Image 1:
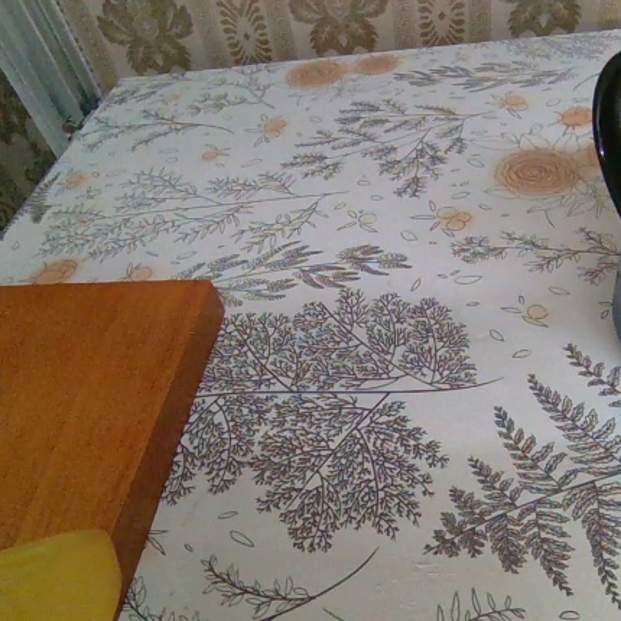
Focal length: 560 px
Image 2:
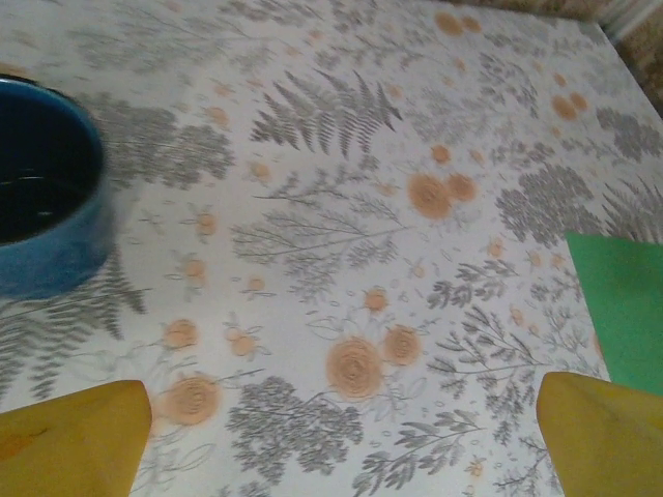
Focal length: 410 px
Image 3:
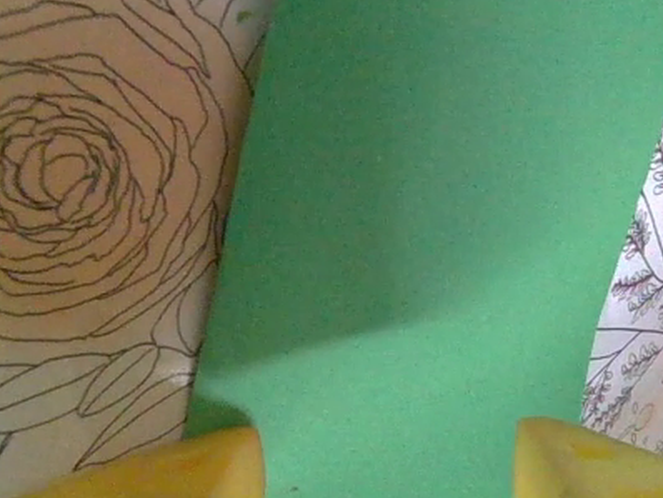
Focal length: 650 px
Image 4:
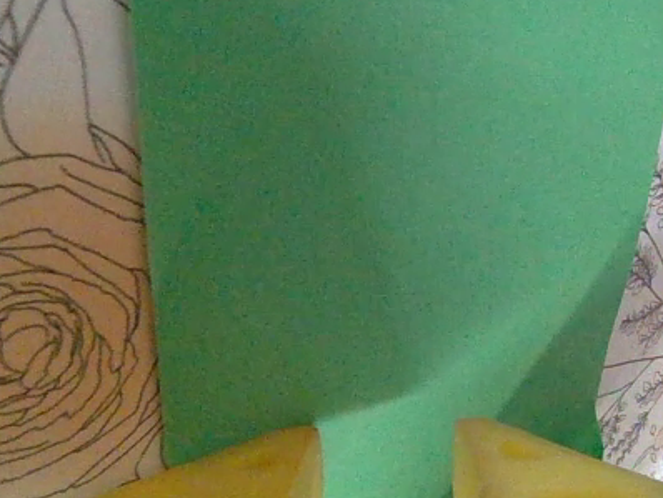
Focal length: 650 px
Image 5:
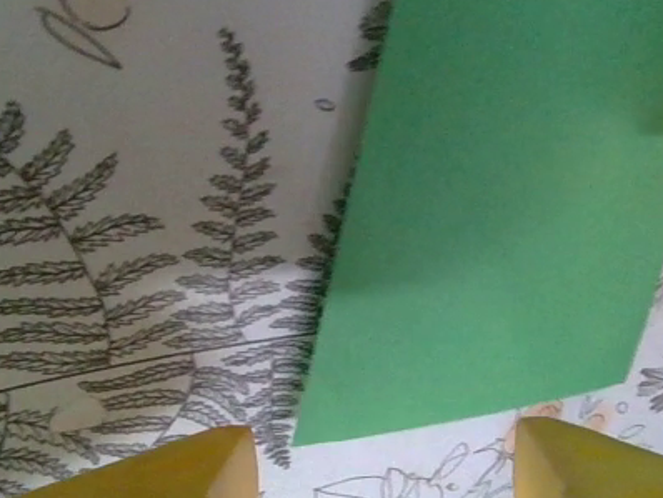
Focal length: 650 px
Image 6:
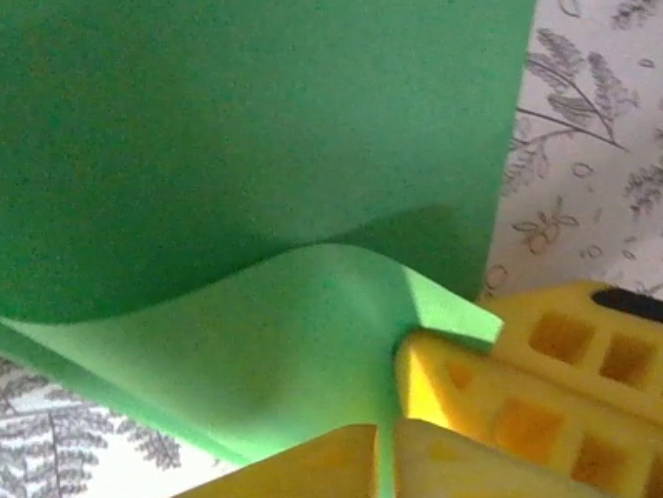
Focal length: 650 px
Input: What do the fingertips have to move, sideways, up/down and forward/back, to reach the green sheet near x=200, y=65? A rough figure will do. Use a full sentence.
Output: The arm brings its fingertips to the green sheet near x=200, y=65 by translating the gripper 1in to the left, 2in up and 1in forward.
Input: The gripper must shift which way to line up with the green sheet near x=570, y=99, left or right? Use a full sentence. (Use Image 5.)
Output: Relative to my fingers, the green sheet near x=570, y=99 is on my right.
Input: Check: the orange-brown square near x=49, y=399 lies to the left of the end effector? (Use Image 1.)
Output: yes
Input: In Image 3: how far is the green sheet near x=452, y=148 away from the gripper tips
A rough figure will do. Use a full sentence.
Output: Measured at the fingertips, my distance to the green sheet near x=452, y=148 is 2in.
